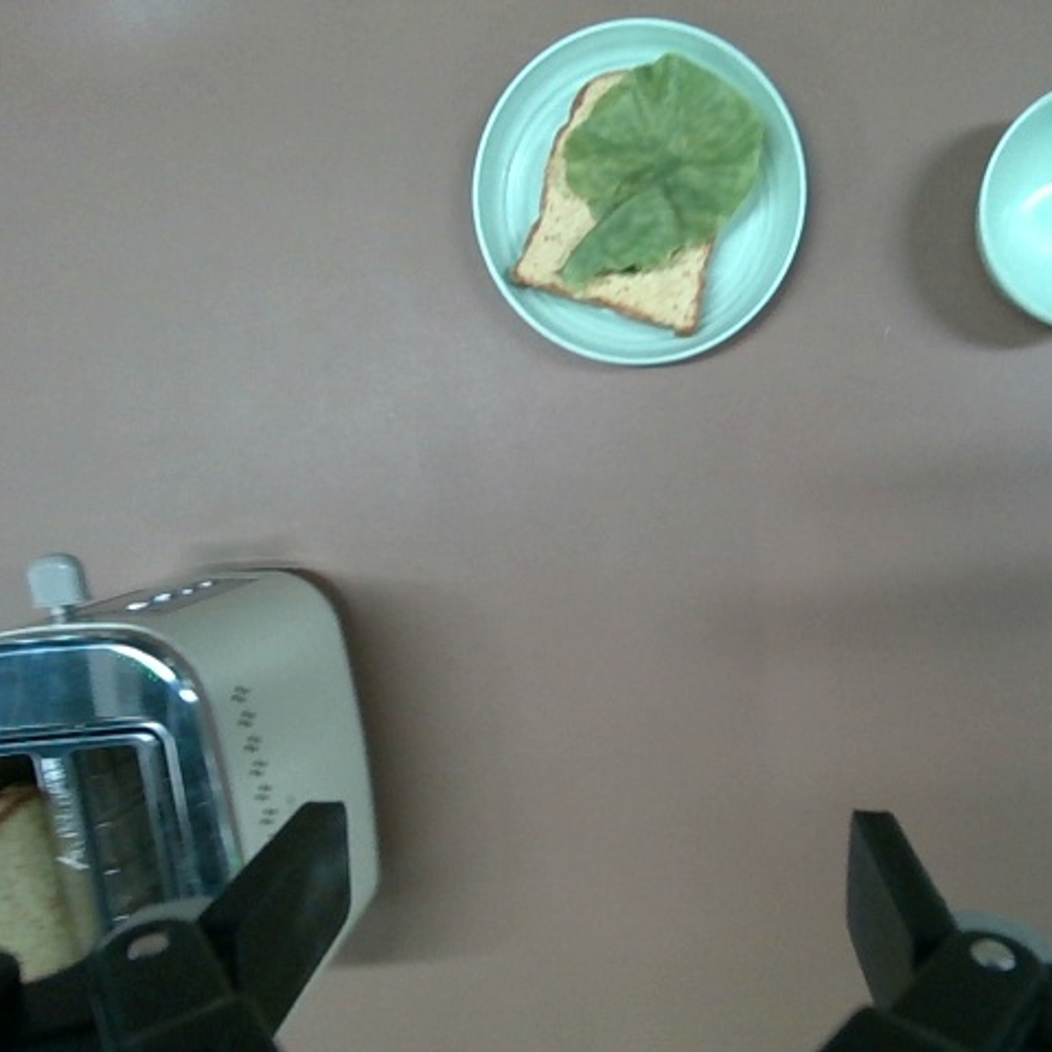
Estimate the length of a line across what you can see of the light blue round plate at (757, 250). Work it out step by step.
Real size ≈ 19.8 cm
Edges: (474, 192), (805, 192)
Size in pixels = 805 - 474 = 331 px
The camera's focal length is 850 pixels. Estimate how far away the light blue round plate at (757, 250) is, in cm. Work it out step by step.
Distance = focal length · real size / size in pixels = 850 · 19.8 / 331 = 50.8 cm
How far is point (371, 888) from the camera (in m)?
0.564
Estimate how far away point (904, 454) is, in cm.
53.5
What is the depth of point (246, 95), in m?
0.526
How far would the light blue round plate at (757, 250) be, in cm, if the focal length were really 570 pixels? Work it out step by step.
Distance = focal length · real size / size in pixels = 570 · 19.8 / 331 = 34.1 cm
